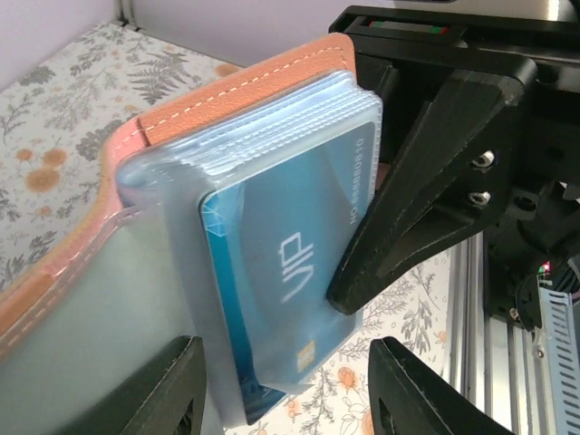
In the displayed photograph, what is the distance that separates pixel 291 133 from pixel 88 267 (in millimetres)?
50

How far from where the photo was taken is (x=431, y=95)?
5.12 inches

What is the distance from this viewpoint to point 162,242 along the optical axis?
0.257 ft

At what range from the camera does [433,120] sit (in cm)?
11.6

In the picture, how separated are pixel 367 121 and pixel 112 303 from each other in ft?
0.237

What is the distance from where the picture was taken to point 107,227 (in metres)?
0.072

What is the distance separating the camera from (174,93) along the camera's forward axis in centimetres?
64.3

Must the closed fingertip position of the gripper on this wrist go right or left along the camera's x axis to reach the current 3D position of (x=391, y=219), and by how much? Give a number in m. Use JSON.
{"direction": "right", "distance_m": 0.030}

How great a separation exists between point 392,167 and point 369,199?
13 mm

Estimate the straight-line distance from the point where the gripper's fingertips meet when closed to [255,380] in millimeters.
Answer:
24

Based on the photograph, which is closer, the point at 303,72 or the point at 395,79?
the point at 303,72

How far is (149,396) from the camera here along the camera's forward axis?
0.063 metres

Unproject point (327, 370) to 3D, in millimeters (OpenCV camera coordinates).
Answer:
(40, 163, 421)

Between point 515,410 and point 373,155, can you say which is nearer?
point 373,155

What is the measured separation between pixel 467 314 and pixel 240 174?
0.491 m

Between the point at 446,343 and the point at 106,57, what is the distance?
69.1 cm

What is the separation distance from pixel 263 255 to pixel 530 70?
3.59 inches

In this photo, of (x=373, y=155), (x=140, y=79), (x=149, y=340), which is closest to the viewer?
(x=149, y=340)

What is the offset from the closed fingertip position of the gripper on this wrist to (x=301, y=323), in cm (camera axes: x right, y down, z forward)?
(0.4, -0.2, 2.4)

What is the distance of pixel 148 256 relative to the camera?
78 mm

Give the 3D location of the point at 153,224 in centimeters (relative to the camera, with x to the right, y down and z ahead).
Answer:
(-2.7, 0.1, 7.6)

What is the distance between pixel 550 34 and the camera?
11.3 centimetres

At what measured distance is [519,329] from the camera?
49.1cm

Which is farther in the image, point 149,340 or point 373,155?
point 373,155

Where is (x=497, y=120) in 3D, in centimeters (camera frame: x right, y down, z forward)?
(5.8, -2.7, 11.0)

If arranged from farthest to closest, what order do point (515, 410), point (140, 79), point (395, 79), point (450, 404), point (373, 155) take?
point (140, 79) > point (515, 410) > point (395, 79) > point (373, 155) > point (450, 404)

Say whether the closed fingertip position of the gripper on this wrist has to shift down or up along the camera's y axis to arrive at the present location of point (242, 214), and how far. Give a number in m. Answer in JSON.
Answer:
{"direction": "up", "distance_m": 0.035}
